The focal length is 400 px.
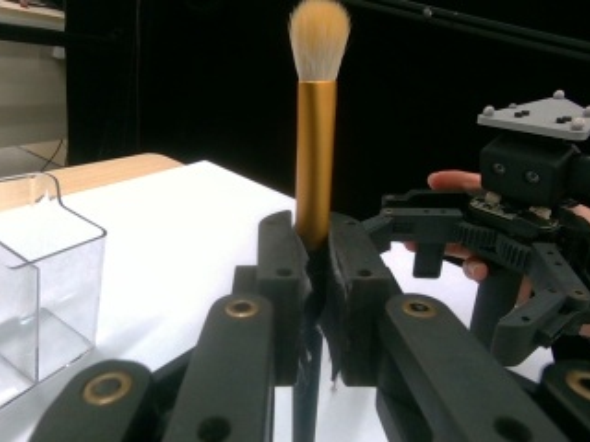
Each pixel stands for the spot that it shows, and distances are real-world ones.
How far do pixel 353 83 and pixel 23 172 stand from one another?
1537mm

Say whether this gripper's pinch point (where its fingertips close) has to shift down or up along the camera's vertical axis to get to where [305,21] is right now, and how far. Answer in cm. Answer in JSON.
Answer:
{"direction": "up", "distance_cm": 5.0}

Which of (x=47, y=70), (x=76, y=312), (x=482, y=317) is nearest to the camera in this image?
(x=76, y=312)

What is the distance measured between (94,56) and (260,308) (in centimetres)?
138.8

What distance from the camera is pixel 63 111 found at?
162.7 cm

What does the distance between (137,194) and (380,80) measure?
0.82m

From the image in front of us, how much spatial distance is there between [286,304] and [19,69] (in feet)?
5.71

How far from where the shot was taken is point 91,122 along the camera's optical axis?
1297 millimetres

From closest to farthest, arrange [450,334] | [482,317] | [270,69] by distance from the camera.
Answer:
[450,334] → [482,317] → [270,69]

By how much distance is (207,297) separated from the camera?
12.95 inches

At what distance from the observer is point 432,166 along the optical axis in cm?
109.3

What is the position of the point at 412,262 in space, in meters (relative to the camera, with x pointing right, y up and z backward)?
(0.143, -0.051, -0.502)

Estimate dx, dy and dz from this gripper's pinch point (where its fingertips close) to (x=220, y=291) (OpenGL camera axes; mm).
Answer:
(-67, -53, -227)

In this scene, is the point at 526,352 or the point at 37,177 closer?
the point at 526,352

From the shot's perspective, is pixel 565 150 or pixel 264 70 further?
pixel 264 70

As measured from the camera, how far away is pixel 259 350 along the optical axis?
60mm

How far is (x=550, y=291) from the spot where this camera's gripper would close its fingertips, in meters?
0.14

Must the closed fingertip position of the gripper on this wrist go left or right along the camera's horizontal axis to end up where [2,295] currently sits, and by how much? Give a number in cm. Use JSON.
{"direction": "left", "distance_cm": 13.3}

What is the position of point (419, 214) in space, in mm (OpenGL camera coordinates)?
(76, 4, -250)

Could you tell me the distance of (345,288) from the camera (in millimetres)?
78

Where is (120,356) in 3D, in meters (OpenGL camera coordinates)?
(-0.113, -0.087, -0.250)

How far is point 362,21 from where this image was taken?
3.499 ft

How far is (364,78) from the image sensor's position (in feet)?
3.61

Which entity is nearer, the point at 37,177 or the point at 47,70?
the point at 37,177

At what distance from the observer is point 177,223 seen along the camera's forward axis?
42.6cm

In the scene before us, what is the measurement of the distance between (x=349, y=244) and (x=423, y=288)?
1.277 feet

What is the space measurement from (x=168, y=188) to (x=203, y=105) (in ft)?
2.94
